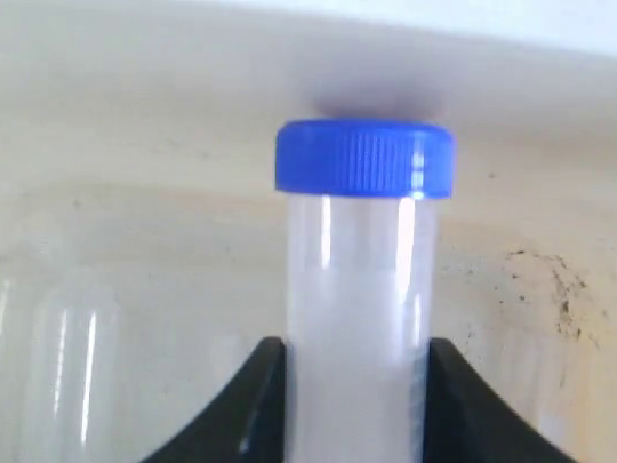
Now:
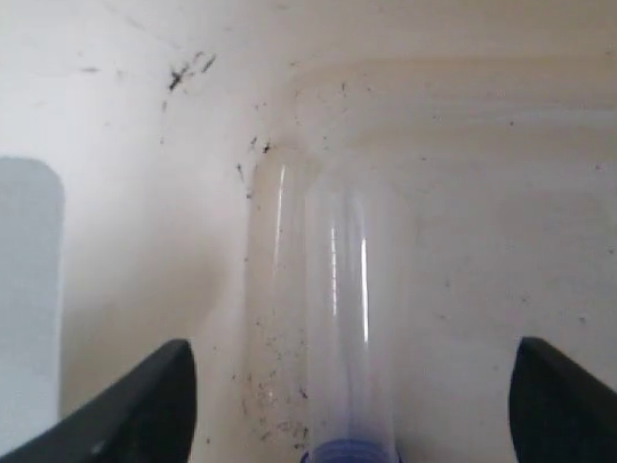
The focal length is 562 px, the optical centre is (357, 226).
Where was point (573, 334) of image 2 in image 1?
hidden
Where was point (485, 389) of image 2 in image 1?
out of view
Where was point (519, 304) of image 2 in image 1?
hidden
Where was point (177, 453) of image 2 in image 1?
on the gripper
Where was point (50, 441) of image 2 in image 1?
on the gripper
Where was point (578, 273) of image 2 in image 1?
hidden
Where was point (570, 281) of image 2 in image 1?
hidden
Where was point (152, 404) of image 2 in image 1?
on the gripper
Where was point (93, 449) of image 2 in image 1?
on the gripper
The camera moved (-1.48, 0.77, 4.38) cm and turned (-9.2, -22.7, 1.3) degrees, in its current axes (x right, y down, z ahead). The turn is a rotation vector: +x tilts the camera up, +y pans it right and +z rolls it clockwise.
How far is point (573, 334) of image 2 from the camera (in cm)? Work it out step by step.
In image 1: hidden, so can't triangulate
Depth: about 17.8 cm
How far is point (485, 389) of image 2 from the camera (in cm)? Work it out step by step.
In image 1: out of view, so can't triangulate
Depth: about 18.8 cm
